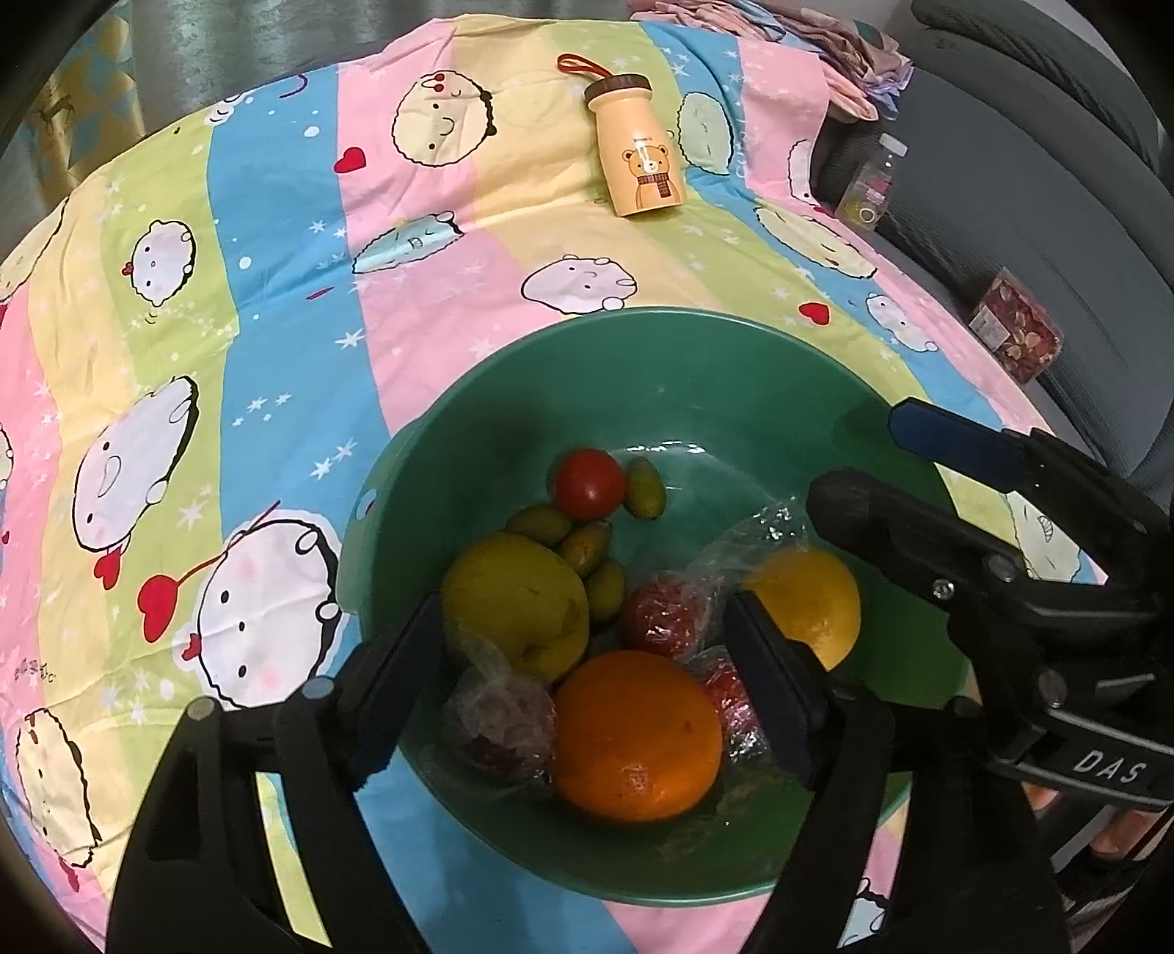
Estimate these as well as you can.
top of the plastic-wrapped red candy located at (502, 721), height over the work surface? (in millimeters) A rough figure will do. 71 mm
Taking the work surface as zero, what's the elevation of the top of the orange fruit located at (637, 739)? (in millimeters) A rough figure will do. 50 mm
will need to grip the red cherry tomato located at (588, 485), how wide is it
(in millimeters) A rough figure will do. 32 mm
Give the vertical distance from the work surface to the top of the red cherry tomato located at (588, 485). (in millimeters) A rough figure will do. 23 mm
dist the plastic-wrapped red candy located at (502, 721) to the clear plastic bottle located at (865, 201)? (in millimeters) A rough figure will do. 692 mm
